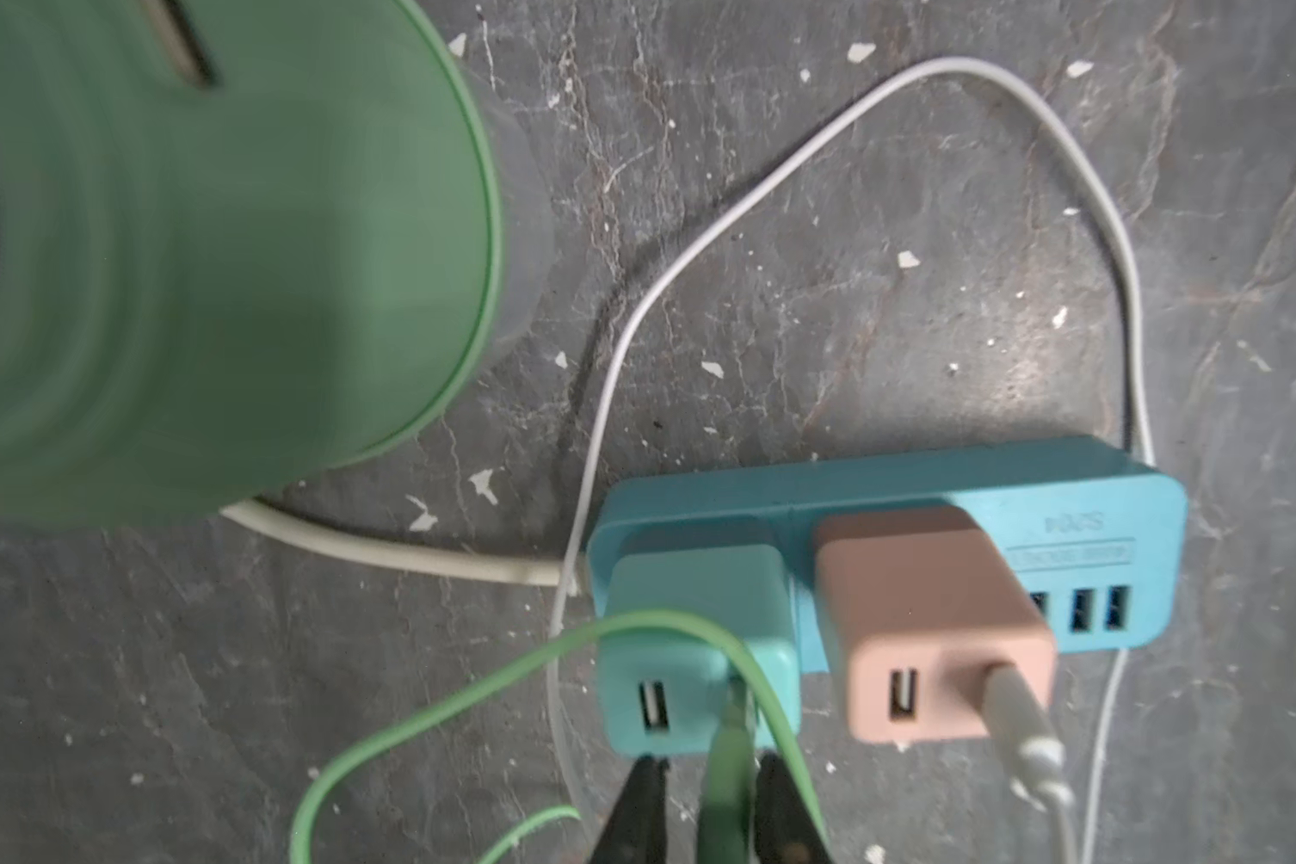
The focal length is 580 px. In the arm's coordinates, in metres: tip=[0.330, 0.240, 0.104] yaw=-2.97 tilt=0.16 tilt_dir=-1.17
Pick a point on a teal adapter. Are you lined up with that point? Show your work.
Teal adapter: at (694, 585)
Spot straight below the gripper: (724, 721)
Offset right in the picture: about -0.008 m
Offset up in the picture: about 0.013 m
Picture right, in the arm's axes = (cos(yaw), sin(yaw)) = (cos(-2.97), sin(-2.97)) = (-0.985, -0.171)
Picture up, in the arm's axes = (-sin(yaw), cos(yaw)) = (0.171, -0.985)
Move = offset right * picture right + offset up * picture up = -0.008 * (-0.985, -0.171) + 0.013 * (0.171, -0.985) = (0.010, -0.011) m
New position = tip + move = (0.330, 0.240) + (0.010, -0.011) = (0.340, 0.229) m
Distance to move = sqrt(0.010^2 + (-0.011)^2) = 0.015 m
Lined up (within 0.02 m)? 0.015 < 0.02, so yes
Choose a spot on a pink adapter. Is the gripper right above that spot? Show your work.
Pink adapter: at (923, 621)
Spot straight below the gripper: (724, 721)
Offset right in the picture: about 0.038 m
Offset up in the picture: about 0.014 m
Picture right, in the arm's axes = (cos(yaw), sin(yaw)) = (cos(-2.97), sin(-2.97)) = (-0.985, -0.171)
Picture up, in the arm's axes = (-sin(yaw), cos(yaw)) = (0.171, -0.985)
Move = offset right * picture right + offset up * picture up = 0.038 * (-0.985, -0.171) + 0.014 * (0.171, -0.985) = (-0.035, -0.020) m
New position = tip + move = (0.330, 0.240) + (-0.035, -0.020) = (0.295, 0.220) m
Distance to move = sqrt((-0.035)^2 + (-0.020)^2) = 0.040 m
Lined up (within 0.02 m)? 0.040 >= 0.02, so no
